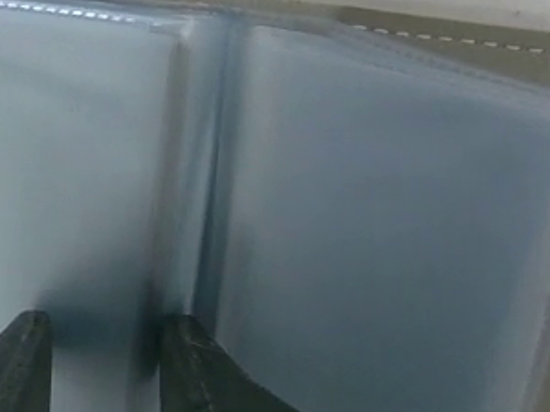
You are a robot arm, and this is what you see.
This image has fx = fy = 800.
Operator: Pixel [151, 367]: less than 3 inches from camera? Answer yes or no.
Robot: no
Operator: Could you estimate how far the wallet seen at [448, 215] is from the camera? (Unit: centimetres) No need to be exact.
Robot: 13 centimetres
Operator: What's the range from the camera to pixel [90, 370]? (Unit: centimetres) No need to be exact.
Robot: 14 centimetres
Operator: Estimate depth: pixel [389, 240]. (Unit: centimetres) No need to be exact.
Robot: 13 centimetres
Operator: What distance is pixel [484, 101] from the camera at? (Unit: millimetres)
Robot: 127 millimetres
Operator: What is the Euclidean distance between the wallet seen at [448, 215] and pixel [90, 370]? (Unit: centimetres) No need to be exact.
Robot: 7 centimetres
